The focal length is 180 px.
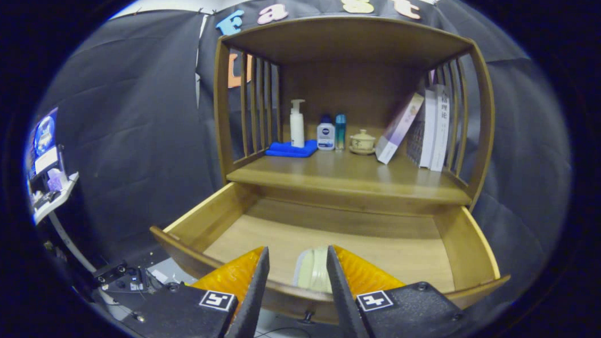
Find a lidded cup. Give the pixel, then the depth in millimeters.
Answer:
(361, 142), 539 millimeters

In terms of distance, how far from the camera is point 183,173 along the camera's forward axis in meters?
1.033

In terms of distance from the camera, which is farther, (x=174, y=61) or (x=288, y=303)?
(x=174, y=61)

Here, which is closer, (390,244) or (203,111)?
(390,244)

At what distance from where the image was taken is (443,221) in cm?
30.2

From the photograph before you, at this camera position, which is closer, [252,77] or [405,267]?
[405,267]

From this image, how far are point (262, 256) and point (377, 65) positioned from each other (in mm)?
676

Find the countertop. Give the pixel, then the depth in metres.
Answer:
(351,180), 0.368 metres

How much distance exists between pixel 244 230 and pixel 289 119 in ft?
1.577

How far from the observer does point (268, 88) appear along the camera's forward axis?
1.793ft

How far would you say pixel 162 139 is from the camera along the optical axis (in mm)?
856

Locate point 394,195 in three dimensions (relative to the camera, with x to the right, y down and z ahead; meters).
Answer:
(0.170, 0.054, 0.296)

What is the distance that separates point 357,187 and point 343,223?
0.374 feet

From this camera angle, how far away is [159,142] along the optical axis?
0.840m

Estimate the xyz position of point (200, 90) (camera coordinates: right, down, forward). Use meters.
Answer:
(-0.686, -0.634, 1.022)

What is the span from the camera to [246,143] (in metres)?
0.473

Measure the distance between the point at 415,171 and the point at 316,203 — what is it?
27.7 cm

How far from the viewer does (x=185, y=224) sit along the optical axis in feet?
0.845

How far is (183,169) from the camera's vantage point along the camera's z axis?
1.024 metres

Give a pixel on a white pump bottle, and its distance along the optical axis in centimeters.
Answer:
(297, 124), 57.9 centimeters

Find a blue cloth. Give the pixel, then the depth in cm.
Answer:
(291,149), 55.4 cm
